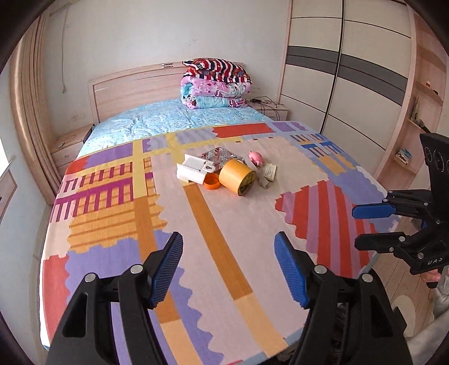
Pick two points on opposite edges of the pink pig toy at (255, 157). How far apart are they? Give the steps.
Physical span ≈ 3.5 cm
Edge pixels: (250, 151), (261, 164)
Apparent span = sqrt((261 - 250)^2 + (164 - 151)^2) = 17 px
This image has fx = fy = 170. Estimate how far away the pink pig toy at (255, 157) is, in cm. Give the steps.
Distance = focal length * physical span / apparent span = 170 * 3.5 / 17 = 35.0 cm
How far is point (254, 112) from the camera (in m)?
1.56
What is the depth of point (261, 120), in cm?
139.9
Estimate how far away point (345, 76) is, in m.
1.18
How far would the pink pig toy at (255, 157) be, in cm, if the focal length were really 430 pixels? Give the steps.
Distance = focal length * physical span / apparent span = 430 * 3.5 / 17 = 88.5 cm
